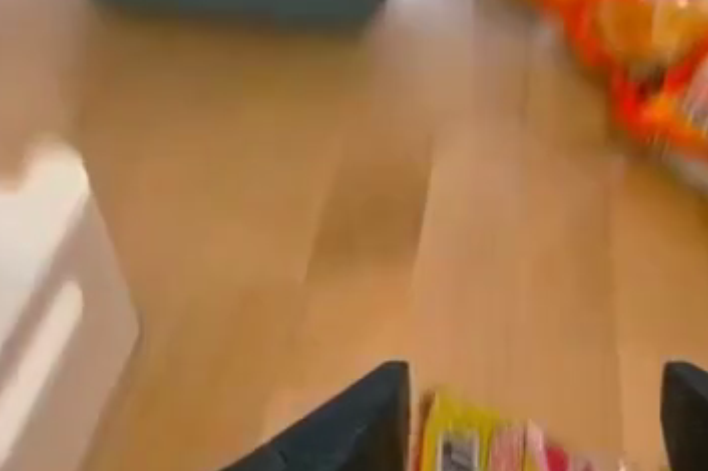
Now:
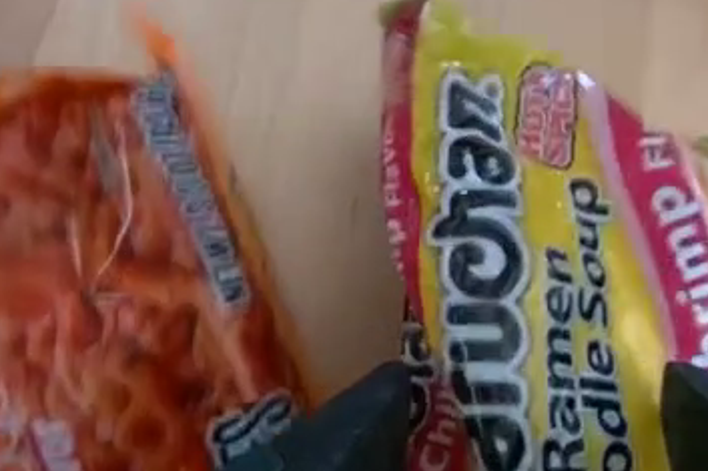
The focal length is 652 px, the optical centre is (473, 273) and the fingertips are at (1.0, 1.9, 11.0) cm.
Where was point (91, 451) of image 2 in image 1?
out of view
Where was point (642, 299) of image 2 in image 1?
out of view
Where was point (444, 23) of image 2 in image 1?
[445, 402]
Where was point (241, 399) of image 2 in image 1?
out of view
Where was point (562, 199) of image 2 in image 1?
out of view
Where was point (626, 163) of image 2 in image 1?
out of view
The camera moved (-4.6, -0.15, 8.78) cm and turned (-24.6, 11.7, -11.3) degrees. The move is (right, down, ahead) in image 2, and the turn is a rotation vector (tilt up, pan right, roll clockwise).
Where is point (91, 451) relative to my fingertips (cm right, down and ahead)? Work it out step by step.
Same point in image 1: out of view, so can't triangulate
Depth: about 9.1 cm
Right of the camera = (x - centre x) * depth / focal length = (91 - 473) * 9.1 / 652 = -5.3 cm
Down from the camera = (y - centre y) * depth / focal length = (451 - 273) * 9.1 / 652 = 2.5 cm
From the fingertips = (right, down, depth) - fingertips = (-5.3, 2.5, 9.1) - (1.0, 1.9, 11.0) = (-6.3, 0.6, -1.9) cm
If I closed now, would that point be between the fingertips? no
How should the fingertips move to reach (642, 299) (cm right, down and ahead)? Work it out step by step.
Same point in image 1: out of view, so can't triangulate
Depth: about 10.9 cm
Right of the camera = (x - centre x) * depth / focal length = (642 - 473) * 10.9 / 652 = 2.8 cm
Down from the camera = (y - centre y) * depth / focal length = (299 - 273) * 10.9 / 652 = 0.4 cm
From the fingertips = (right, down, depth) - fingertips = (2.8, 0.4, 10.9) - (1.0, 1.9, 11.0) = (1.8, -1.5, -0.1) cm
If I closed now, would that point be between the fingertips? maybe
